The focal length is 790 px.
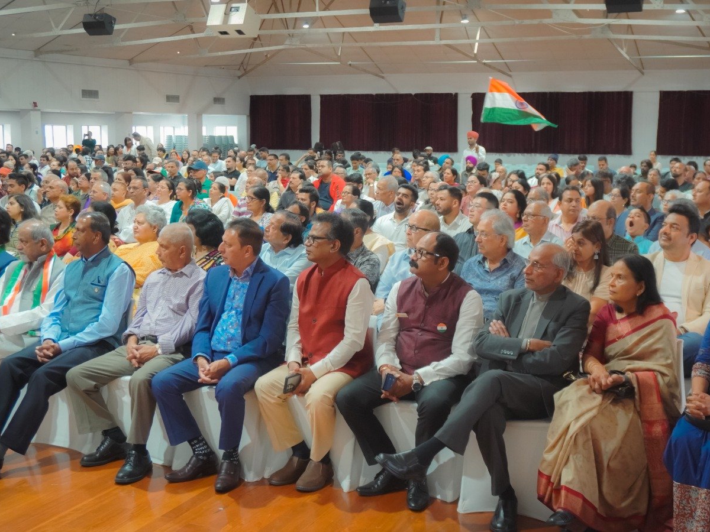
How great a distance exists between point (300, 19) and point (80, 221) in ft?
46.5

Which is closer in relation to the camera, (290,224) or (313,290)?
(313,290)

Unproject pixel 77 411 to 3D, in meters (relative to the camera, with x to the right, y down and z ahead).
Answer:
(-1.27, 0.66, 3.62)

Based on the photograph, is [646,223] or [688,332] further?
[646,223]

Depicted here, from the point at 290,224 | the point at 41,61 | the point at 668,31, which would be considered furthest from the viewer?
the point at 41,61

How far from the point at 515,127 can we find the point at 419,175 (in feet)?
37.8

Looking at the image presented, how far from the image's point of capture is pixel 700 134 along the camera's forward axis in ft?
58.1

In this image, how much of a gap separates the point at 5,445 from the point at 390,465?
179cm

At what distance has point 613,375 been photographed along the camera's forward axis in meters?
2.79

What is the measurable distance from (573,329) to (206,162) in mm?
11801

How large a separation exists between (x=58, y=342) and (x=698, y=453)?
9.49 ft

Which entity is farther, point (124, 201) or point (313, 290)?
point (124, 201)

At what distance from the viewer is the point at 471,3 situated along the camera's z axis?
11.8 meters

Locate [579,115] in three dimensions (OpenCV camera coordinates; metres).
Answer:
(5.37, -3.60, 18.75)

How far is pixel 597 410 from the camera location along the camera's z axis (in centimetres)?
277

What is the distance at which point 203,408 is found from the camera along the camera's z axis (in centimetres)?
356

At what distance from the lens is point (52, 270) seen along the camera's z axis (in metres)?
4.13

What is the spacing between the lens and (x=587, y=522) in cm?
271

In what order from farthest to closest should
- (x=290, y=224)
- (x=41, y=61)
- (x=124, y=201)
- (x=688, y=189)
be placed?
(x=41, y=61) > (x=688, y=189) > (x=124, y=201) > (x=290, y=224)

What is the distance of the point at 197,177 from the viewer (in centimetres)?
878

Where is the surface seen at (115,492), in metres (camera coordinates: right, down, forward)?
(-1.01, 0.96, 3.35)

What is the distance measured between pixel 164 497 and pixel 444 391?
1.25 meters

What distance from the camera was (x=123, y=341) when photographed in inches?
153
